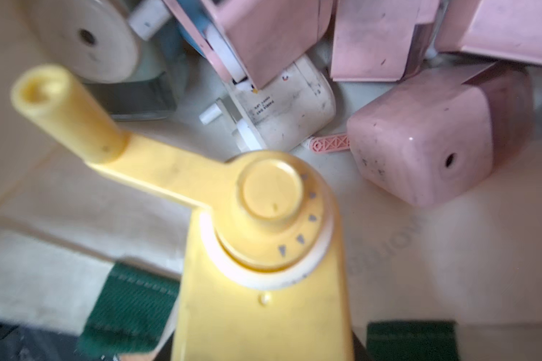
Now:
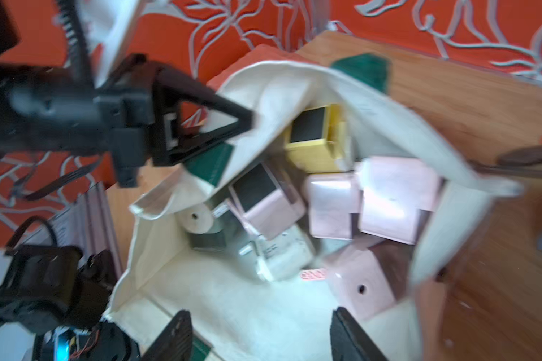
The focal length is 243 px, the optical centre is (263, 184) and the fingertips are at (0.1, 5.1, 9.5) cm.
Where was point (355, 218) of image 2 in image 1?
[423, 34]
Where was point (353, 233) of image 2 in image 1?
[408, 67]
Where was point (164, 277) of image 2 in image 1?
[54, 180]
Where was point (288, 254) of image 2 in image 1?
[294, 113]
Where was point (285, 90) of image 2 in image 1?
out of view
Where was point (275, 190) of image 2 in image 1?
out of view
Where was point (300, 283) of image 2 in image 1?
[312, 158]
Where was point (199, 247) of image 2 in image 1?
[122, 115]
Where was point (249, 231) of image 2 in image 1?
[220, 72]
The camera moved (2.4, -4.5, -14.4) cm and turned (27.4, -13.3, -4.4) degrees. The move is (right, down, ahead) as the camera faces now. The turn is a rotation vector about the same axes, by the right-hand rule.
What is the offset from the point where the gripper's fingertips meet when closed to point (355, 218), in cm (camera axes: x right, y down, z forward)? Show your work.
Same point in image 1: (423, 34)
Lens distortion: small
Without the rotation = (423, 34) rotated by (-27.4, 13.3, 4.4) degrees = (491, 167)
Disparity in x = 491 − 355 = 136 px
Pixels from centre = 491 − 263 = 228 px
Depth = (focal length × move right − pixels from centre × move ahead) / disparity = (243 × 2.4 − 228 × (-14.4)) / 136 = (583.2 − (-3283.2)) / 136 = 3866.4 / 136 = 28.4 cm
Right of the camera ≈ 10.8 cm
Down from the camera ≈ 3.7 cm
Offset = (right, down, depth) − fingertips = (10.8, 3.7, 28.4) − (0.1, 5.1, 9.5) = (10.7, -1.4, 18.9) cm
Would the fingertips close on that exact spot? no
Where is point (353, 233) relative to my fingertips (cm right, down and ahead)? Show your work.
Same point in image 1: (408, 67)
Lens distortion: small
Without the rotation = (408, 67) rotated by (-27.4, 13.3, 4.4) degrees = (482, 197)
Disparity in x = 482 − 353 = 129 px
Pixels from centre = 482 − 263 = 219 px
Depth = (focal length × move right − pixels from centre × move ahead) / disparity = (243 × 2.4 − 219 × (-14.4)) / 129 = (583.2 − (-3153.6)) / 129 = 3736.8 / 129 = 29.0 cm
Right of the camera ≈ 10.8 cm
Down from the camera ≈ 5.5 cm
Offset = (right, down, depth) − fingertips = (10.8, 5.5, 29.0) − (0.1, 5.1, 9.5) = (10.7, 0.4, 19.5) cm
Would the fingertips close on that exact spot? no
